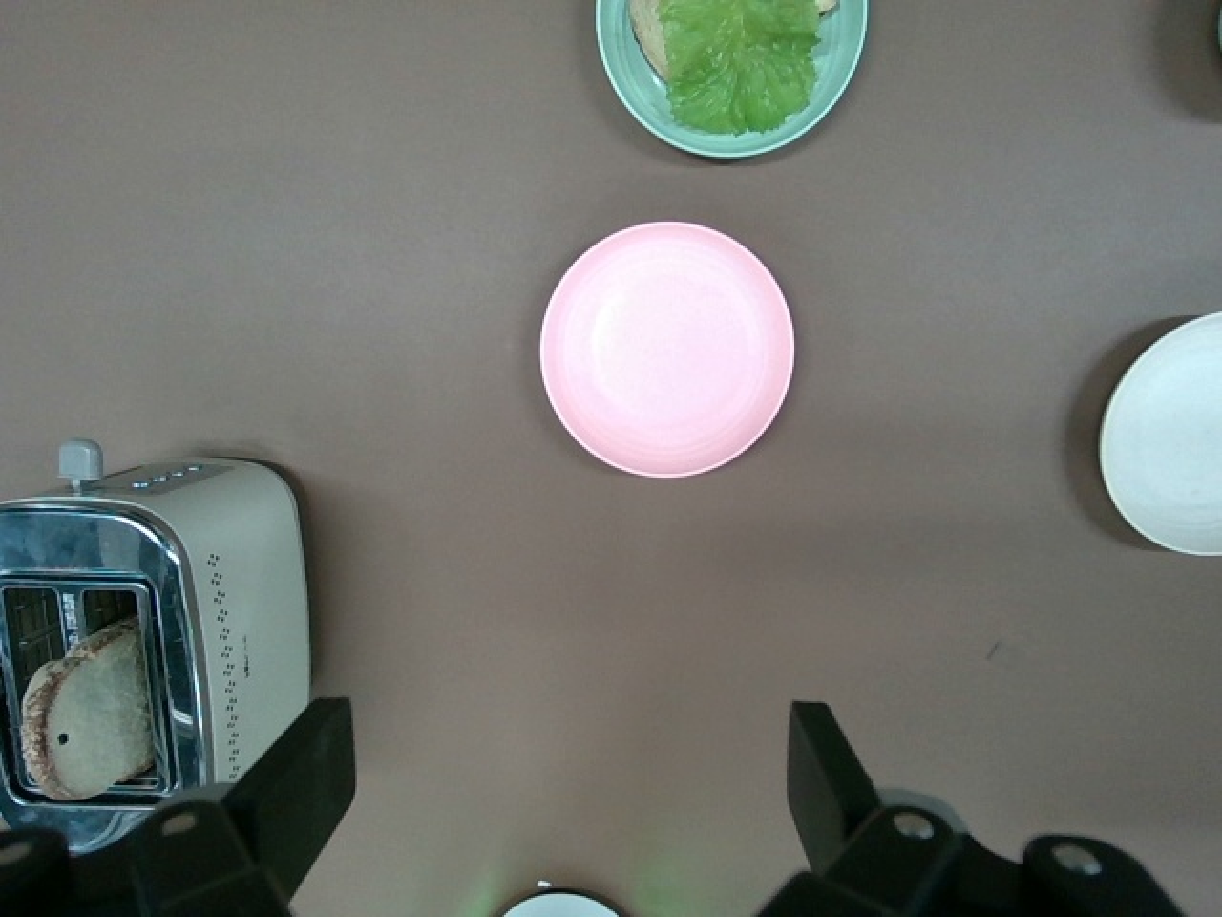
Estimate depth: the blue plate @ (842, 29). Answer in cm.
~55.2 centimetres.

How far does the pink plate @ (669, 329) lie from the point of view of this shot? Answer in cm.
~60.3 centimetres.

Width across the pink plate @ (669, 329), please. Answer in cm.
~20.1 centimetres.

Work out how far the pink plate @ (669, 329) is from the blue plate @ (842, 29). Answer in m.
~0.257 metres.

